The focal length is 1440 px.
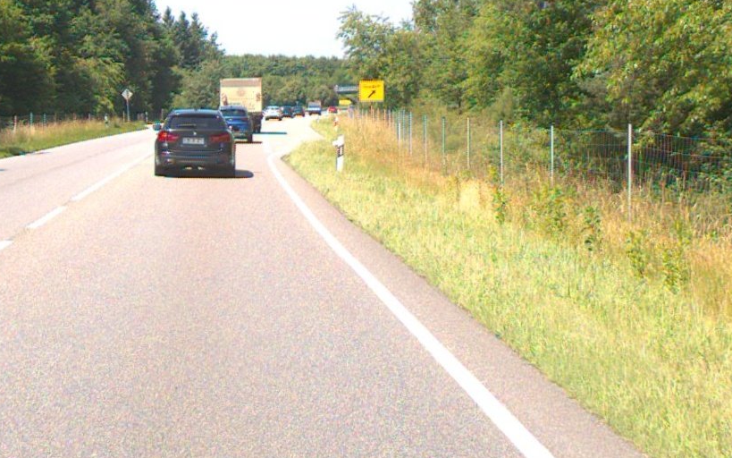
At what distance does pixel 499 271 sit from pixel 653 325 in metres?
2.21

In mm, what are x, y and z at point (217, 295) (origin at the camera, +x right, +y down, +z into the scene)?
(-1240, 532, 12043)

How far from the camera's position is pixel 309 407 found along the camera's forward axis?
300 inches

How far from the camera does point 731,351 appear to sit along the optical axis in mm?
9227

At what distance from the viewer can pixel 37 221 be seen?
19.1 metres

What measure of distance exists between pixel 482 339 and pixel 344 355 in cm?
125

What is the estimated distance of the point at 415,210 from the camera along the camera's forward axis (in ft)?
70.6

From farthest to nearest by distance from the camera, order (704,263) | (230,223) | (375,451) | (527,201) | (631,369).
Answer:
(230,223) → (527,201) → (704,263) → (631,369) → (375,451)

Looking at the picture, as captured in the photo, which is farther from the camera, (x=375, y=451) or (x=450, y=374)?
(x=450, y=374)

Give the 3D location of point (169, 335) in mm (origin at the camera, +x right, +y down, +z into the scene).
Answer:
(-1341, 687, 9842)

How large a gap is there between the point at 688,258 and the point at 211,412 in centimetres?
613

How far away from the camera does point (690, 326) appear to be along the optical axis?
1042 centimetres

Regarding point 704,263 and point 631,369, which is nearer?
point 631,369

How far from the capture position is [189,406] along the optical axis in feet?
24.7

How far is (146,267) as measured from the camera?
14137mm

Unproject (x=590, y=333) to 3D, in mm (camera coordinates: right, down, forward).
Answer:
(1404, 616, 9313)

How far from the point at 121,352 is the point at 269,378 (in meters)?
1.27

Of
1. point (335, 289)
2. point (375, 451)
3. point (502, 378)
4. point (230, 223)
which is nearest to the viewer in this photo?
point (375, 451)

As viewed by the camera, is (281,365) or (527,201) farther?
(527,201)

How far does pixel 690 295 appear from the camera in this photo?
12.2 m

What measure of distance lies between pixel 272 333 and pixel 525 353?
1784 millimetres

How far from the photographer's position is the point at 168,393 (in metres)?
7.96

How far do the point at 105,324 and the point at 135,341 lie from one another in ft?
2.67
